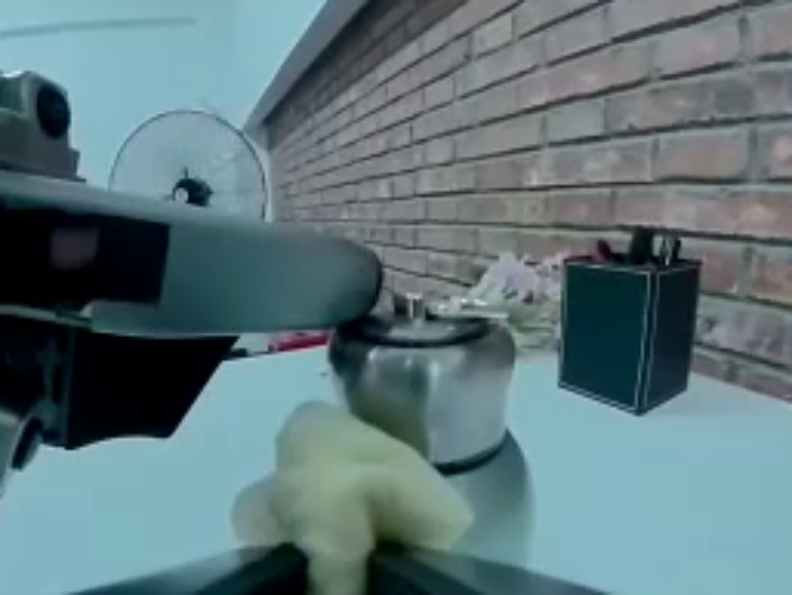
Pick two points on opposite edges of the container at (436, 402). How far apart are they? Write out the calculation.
Actual size ≈ 5.1 cm
Opposite edges: (329, 366), (507, 403)
Apparent size = √((507 - 329)² + (403 - 366)²) = 182 px
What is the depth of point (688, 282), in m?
0.344
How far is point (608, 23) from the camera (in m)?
0.505
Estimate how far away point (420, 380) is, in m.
0.119
